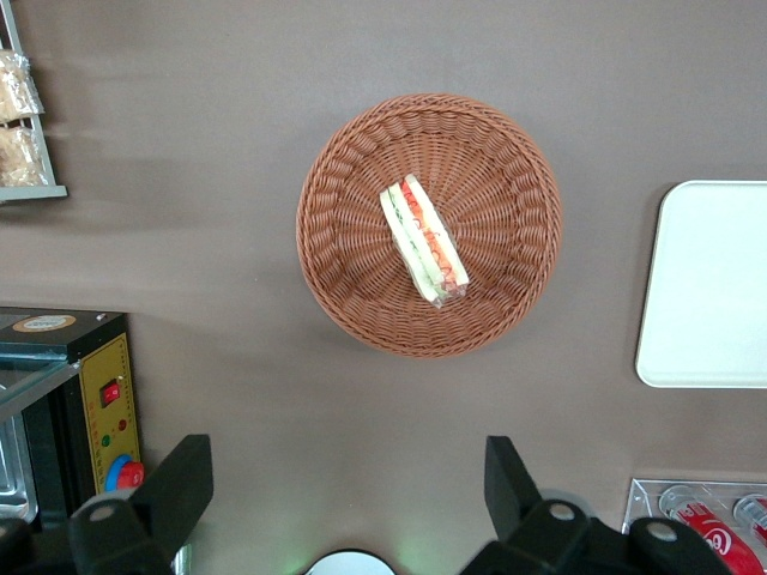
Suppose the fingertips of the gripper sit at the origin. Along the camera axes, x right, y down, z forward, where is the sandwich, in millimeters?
(50, -108, 315)
